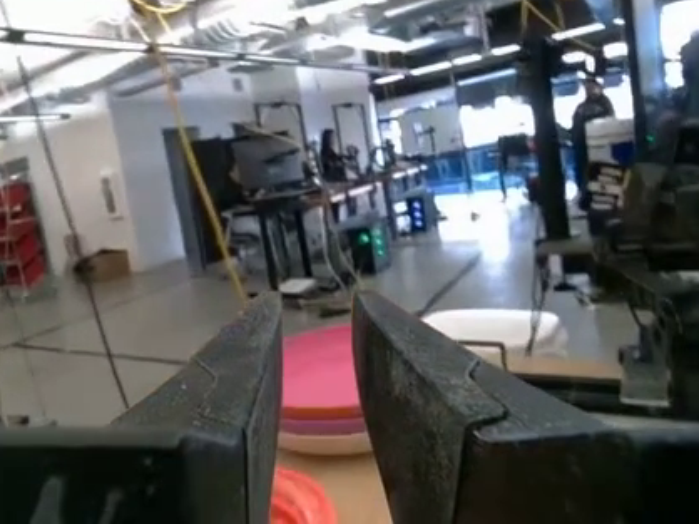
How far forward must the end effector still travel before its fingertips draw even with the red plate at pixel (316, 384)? 33.7 cm
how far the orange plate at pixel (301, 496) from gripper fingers 29.3 cm
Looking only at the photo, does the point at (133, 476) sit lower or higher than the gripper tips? lower
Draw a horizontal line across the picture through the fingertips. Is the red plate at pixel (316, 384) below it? yes
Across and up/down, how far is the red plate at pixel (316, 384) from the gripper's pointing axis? 2.8 cm right / 26.0 cm down
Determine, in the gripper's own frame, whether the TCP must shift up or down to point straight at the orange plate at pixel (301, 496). down
